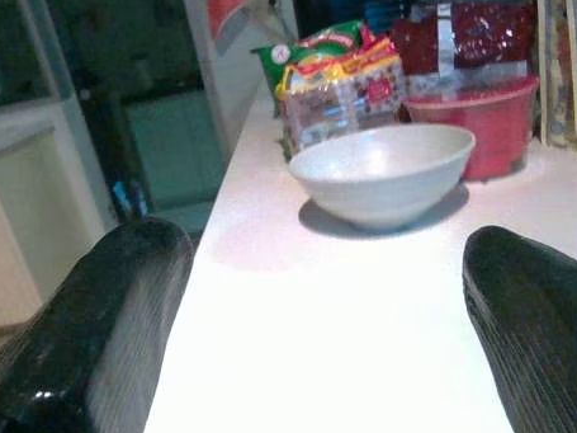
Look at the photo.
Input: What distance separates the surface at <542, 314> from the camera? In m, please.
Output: 0.073
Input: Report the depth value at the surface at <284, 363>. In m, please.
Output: 0.300
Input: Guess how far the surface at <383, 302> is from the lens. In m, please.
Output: 0.340
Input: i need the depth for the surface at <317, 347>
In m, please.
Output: 0.309
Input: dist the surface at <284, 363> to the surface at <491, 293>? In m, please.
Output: 0.225
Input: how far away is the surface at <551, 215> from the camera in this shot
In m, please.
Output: 0.406
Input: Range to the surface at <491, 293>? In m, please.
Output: 0.090
